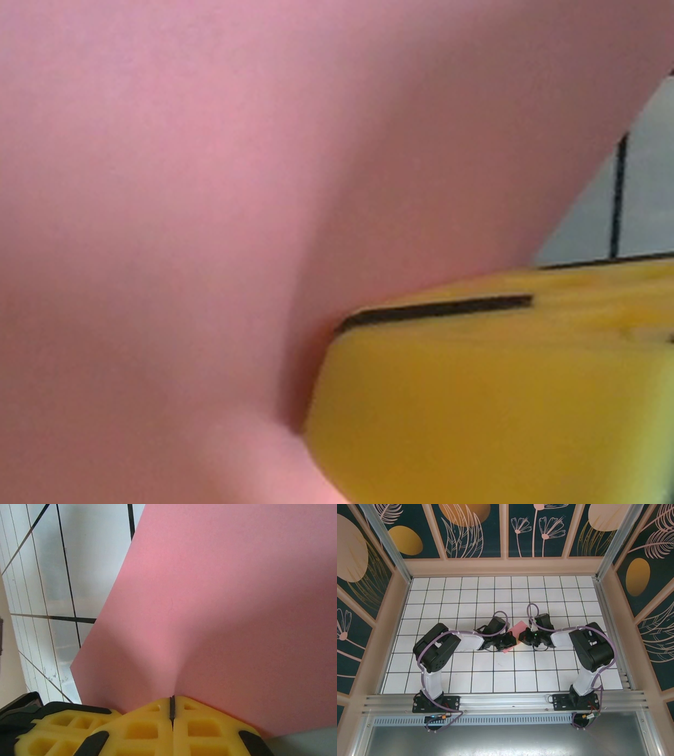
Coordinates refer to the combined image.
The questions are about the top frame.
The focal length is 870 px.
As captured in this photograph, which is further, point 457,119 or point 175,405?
point 457,119

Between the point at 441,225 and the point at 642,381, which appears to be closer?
the point at 642,381

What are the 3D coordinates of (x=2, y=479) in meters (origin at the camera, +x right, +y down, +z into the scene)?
(-0.029, 0.020, 0.072)

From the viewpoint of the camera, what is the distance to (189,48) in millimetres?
82

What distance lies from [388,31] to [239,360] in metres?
0.04

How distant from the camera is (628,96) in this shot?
5.85 inches

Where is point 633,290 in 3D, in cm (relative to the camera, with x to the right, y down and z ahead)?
(3.4, 0.5, 10.1)

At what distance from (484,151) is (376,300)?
0.03m

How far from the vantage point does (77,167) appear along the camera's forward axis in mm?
75

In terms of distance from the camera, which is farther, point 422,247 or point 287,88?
point 422,247

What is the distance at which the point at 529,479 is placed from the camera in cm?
7.8

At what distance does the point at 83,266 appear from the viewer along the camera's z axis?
0.250ft

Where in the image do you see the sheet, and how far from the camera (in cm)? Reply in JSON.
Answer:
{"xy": [40, 240], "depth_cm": 7.3}

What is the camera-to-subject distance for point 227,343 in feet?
0.29

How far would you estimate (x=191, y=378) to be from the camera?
0.09 m

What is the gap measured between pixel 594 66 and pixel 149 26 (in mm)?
83

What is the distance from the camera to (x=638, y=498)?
7.2cm

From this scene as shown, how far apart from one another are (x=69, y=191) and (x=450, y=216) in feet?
0.18
